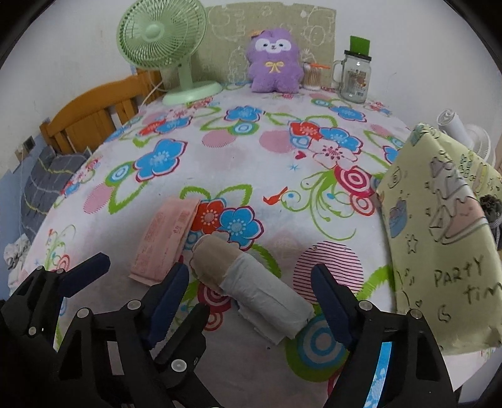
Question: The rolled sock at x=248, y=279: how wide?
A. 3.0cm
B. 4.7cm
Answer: A. 3.0cm

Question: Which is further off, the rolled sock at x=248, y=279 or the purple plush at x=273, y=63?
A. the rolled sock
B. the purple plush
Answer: B. the purple plush

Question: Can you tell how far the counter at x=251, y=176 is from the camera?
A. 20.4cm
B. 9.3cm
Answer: A. 20.4cm

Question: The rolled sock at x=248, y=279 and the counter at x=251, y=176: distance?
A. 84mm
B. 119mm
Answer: B. 119mm

